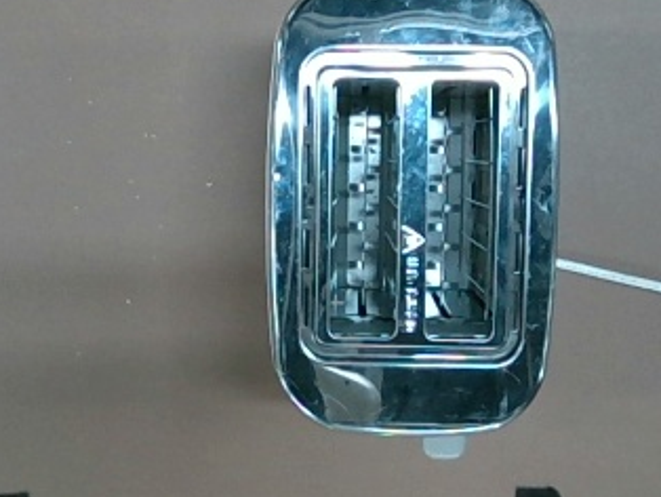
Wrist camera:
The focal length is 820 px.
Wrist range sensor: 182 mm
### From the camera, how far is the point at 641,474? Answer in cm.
Around 63.2 centimetres.

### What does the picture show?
A shiny two-slot toaster seen from above on a plain brownish surface, with a pale cord running off to the right.

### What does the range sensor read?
182 mm

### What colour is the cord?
White or pale grey.

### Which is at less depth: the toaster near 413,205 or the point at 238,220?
Pretty sure it's the toaster near 413,205.

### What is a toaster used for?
It is used to brown slices of bread with heat.

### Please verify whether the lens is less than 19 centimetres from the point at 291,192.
No.

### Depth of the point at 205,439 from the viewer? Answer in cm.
63.8 centimetres, roughly.

